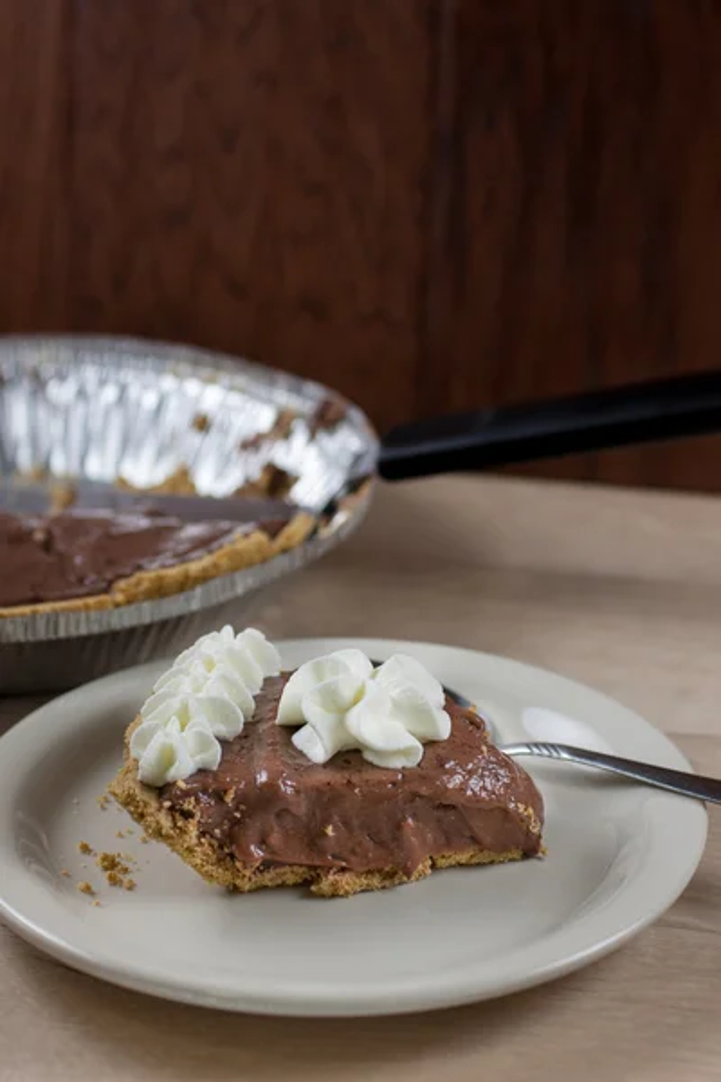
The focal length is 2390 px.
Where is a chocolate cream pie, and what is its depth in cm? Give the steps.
Location: (319, 772)
Edge pixels: (128, 743), (539, 808)
Size in the image = √((539 − 128)² + (808 − 743)²) = 416 px
Actual size ≈ 10.3 cm
Depth = focal length × actual size ÷ size in the image = 2390 × 10.3 ÷ 416 = 59.2 cm
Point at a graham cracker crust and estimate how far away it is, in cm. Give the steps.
Location: (260, 877)
Edge pixels: (109, 790), (520, 859)
Size in the image = √((520 − 109)² + (859 − 790)²) = 417 px
Actual size ≈ 10.2 cm
Depth = focal length × actual size ÷ size in the image = 2390 × 10.2 ÷ 417 = 58.5 cm
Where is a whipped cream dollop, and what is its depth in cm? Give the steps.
Location: (365, 709)
Edge pixels: (280, 702), (449, 718)
Size in the image = √((449 − 280)² + (718 − 702)²) = 170 px
Actual size ≈ 4.2 cm
Depth = focal length × actual size ÷ size in the image = 2390 × 4.2 ÷ 170 = 59.0 cm
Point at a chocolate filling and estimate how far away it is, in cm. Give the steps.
Location: (359, 801)
Edge pixels: (161, 794), (539, 805)
Size in the image = √((539 − 161)² + (805 − 794)²) = 378 px
Actual size ≈ 9.3 cm
Depth = focal length × actual size ÷ size in the image = 2390 × 9.3 ÷ 378 = 58.8 cm
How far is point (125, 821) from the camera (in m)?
0.618
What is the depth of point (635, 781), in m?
0.620
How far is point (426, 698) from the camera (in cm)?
60.0
